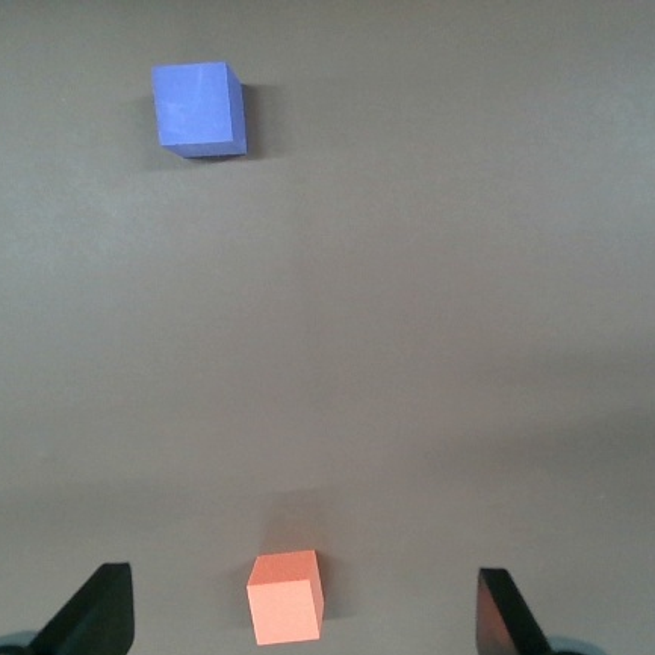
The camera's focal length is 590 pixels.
Input: Tell me whether the blue block at x=198, y=99 needs to go down or up in the image to reach the orange block at x=286, y=598.
Output: Down
Input: Considering only horizontal position, should the blue block at x=198, y=99 be moved right or left to be centred in the frame?
Output: Right
Input: Does pushing the gripper 0.25 meters ahead make its fingertips overshoot the orange block at x=286, y=598?
Output: No
Input: Would the gripper fingertips overshoot the blue block at x=198, y=99 given a forward move of 0.4 meters?
Output: Yes
Input: So in this frame, is the gripper off to the left or the right of the orange block at x=286, y=598?
Output: Right
